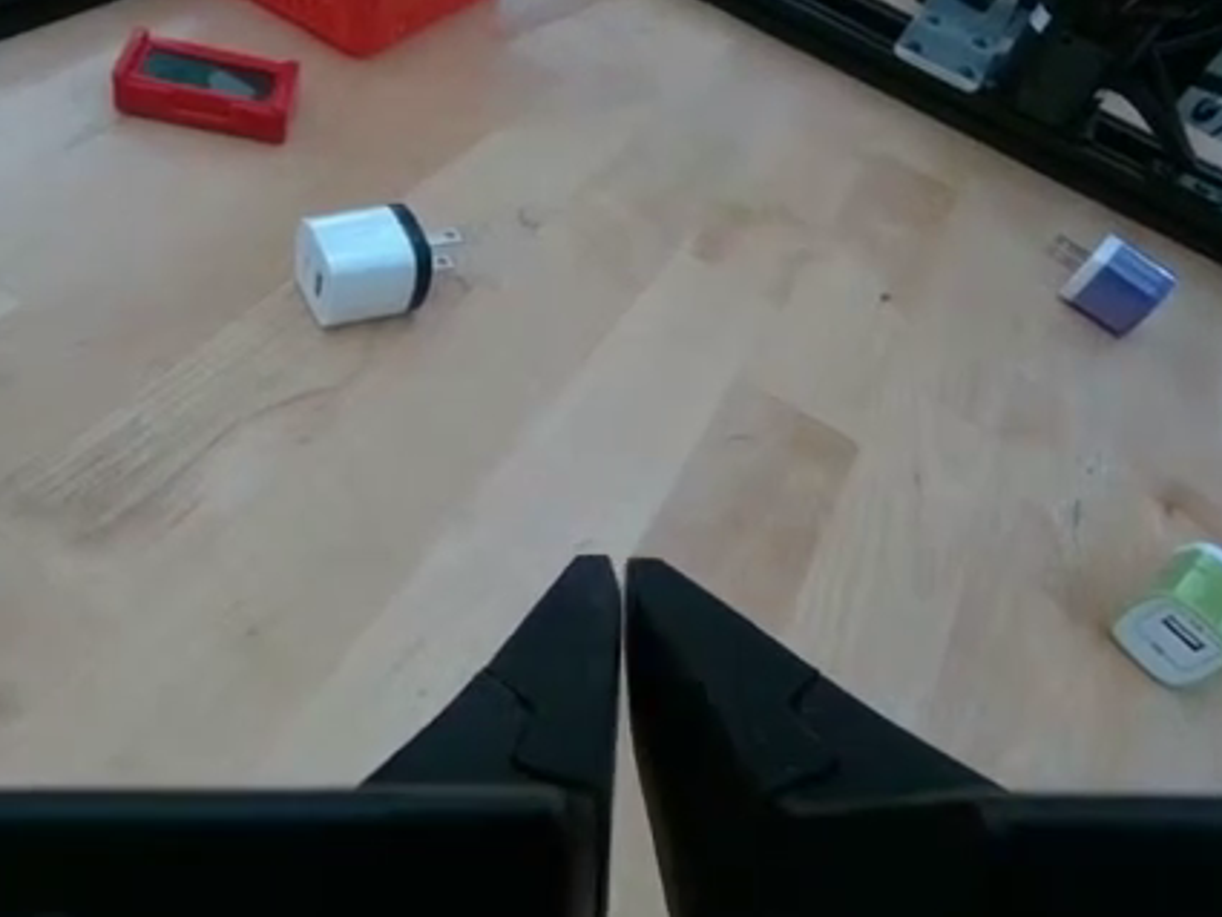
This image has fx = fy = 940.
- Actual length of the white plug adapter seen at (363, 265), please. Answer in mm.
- Around 45 millimetres
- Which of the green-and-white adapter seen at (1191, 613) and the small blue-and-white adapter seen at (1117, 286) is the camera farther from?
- The small blue-and-white adapter
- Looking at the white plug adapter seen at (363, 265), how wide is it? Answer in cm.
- Around 3.2 centimetres
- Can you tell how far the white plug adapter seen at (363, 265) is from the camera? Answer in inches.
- Around 10.9 inches
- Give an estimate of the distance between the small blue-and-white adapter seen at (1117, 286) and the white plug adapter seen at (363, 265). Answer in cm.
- Around 32.7 centimetres
